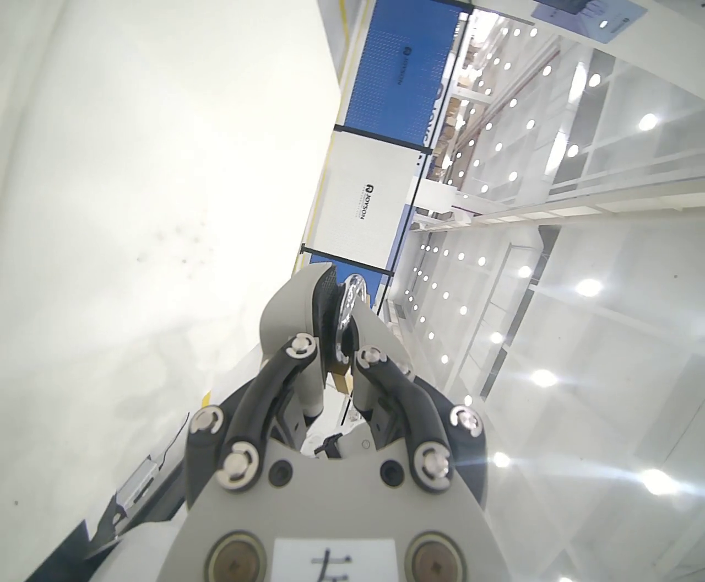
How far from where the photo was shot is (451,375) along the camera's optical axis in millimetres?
10062

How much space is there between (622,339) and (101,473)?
372.64 inches

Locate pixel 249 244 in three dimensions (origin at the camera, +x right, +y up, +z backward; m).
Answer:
(-0.136, 0.069, -0.386)

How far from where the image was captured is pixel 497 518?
672.3cm

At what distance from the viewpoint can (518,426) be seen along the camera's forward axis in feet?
25.277

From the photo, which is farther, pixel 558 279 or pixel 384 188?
pixel 558 279

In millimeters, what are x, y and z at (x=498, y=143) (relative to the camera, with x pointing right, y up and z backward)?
(5569, 5307, -9120)

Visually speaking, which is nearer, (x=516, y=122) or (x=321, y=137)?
(x=321, y=137)

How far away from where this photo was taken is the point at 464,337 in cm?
998.7

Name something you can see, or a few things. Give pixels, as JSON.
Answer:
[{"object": "shackle", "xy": [348, 301]}]

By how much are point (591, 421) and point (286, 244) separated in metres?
9.557

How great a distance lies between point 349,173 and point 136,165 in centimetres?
312.4

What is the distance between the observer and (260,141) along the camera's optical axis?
0.314 m

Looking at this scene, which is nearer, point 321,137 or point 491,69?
point 321,137

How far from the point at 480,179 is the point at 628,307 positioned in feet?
20.649

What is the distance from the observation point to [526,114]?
25.246ft

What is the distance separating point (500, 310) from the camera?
9430mm

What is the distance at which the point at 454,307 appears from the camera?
418.50 inches
